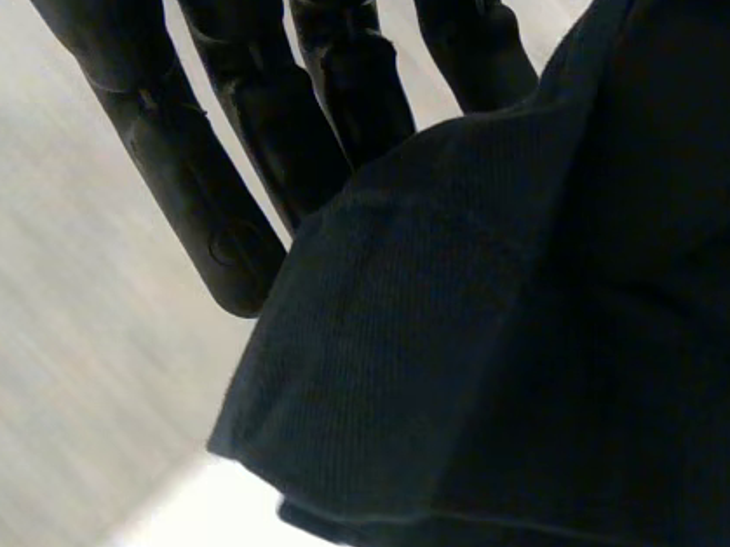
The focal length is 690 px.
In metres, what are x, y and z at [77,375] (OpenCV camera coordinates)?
(-0.207, 0.075, 0.514)

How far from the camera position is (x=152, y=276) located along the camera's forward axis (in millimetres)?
527

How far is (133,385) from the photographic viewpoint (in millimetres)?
527

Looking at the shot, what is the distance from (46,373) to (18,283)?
2.63 inches

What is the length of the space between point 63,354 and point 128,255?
0.084 metres

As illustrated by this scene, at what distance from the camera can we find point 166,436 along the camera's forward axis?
1.756 feet

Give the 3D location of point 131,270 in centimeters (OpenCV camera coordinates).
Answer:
(-17.1, -0.1, 52.2)

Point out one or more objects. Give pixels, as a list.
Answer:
- cloth [605, 352]

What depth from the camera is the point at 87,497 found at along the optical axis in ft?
1.707

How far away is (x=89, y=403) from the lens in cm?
51.8

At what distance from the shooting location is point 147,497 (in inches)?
17.58

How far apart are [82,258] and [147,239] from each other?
0.046 m

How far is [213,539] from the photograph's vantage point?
1.086 feet

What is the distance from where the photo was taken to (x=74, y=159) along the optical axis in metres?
0.505
